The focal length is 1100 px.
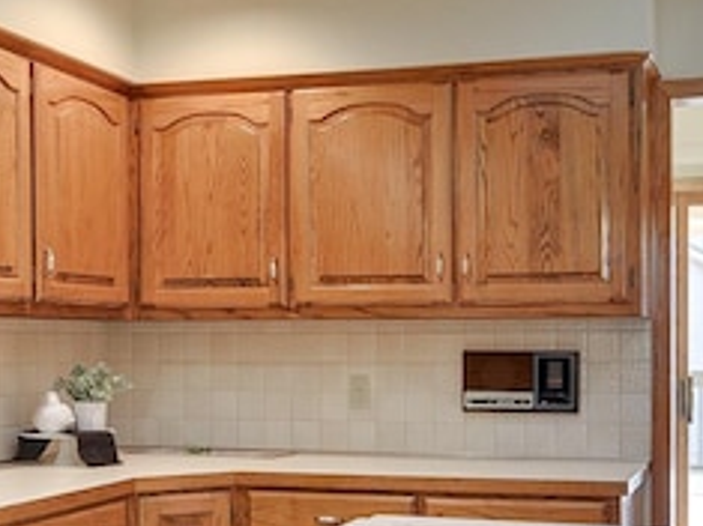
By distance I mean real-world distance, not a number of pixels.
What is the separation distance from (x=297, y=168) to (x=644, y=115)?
1.11 m

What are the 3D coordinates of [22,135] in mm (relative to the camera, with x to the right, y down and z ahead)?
(-916, -347, 3286)

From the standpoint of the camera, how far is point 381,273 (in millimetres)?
3511

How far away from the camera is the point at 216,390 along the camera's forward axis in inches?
157

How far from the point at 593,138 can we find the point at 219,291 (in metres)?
1.30

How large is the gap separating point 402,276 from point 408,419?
56 cm

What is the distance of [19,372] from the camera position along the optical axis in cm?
367

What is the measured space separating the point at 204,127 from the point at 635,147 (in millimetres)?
1410

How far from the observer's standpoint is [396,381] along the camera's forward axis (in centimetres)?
379

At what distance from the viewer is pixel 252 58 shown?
147 inches

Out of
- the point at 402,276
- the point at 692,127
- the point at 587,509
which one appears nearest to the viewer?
the point at 587,509

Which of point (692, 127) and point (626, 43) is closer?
point (626, 43)

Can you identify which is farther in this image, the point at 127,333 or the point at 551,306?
the point at 127,333

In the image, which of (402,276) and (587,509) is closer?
(587,509)

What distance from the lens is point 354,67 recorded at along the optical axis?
11.9 feet

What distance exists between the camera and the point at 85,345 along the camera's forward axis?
4.00 m

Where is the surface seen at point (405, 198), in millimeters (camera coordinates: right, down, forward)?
(175, -197, 3508)

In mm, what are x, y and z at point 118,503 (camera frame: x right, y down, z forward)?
(-636, 664, 3051)

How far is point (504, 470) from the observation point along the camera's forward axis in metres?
3.22

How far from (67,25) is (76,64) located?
11 centimetres

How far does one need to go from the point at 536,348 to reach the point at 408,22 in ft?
3.69

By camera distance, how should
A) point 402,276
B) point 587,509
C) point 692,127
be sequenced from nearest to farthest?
point 587,509
point 402,276
point 692,127

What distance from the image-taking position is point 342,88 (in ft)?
11.9
